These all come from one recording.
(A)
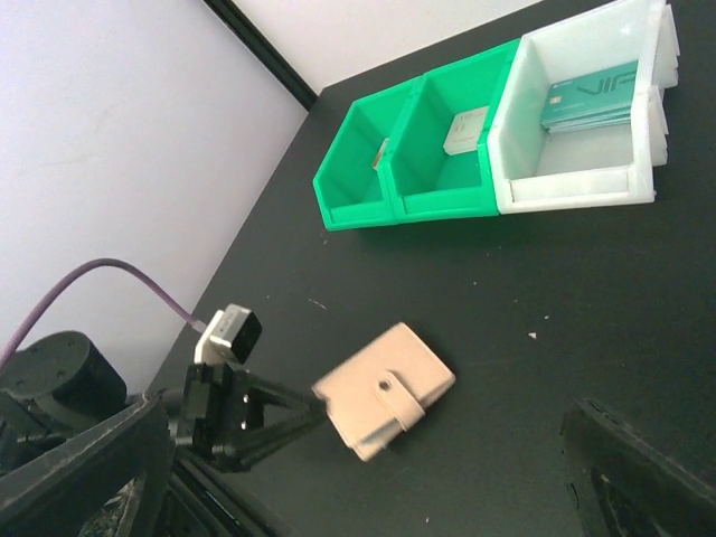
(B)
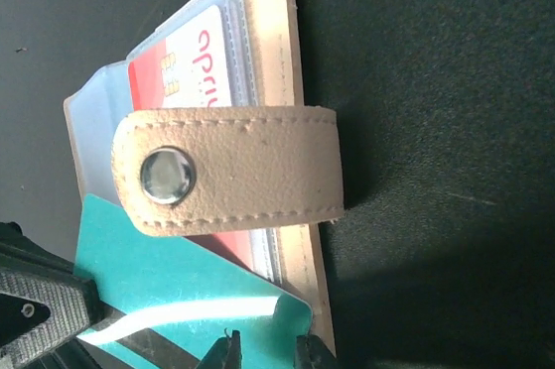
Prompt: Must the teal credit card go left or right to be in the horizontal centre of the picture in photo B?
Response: right

